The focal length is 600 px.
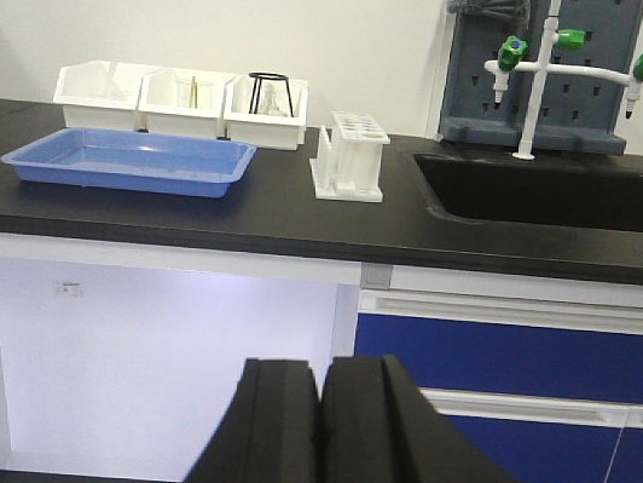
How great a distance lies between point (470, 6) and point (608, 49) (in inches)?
13.55

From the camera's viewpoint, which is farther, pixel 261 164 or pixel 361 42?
pixel 361 42

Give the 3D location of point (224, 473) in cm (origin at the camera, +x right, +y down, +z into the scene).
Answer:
(-1.3, 3.2, 8.2)

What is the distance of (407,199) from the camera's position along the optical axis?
0.918 meters

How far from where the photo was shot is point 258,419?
94 mm

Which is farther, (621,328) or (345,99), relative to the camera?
(345,99)

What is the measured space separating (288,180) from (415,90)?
0.571 meters

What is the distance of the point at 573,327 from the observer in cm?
79.1

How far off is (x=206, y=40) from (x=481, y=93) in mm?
634

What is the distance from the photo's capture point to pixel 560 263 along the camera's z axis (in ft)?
2.411

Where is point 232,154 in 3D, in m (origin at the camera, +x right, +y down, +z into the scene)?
(-0.154, -0.150, 1.034)

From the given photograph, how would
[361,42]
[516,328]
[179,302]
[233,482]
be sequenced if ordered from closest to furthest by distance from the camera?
[233,482]
[516,328]
[179,302]
[361,42]

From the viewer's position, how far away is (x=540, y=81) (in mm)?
1226

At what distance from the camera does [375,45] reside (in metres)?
1.354

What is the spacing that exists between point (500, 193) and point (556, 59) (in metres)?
0.350

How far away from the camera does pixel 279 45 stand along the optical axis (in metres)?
1.355

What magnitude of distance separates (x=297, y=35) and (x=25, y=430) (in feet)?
3.402

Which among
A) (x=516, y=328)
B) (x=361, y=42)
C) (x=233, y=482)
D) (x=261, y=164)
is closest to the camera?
(x=233, y=482)

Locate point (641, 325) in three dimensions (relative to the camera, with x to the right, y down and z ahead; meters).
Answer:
(0.418, 0.109, 0.791)

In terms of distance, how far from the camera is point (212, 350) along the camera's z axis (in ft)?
3.954

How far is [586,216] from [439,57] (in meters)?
0.474

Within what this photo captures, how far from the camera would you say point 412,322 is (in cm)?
78.5

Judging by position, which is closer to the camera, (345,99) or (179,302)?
(179,302)
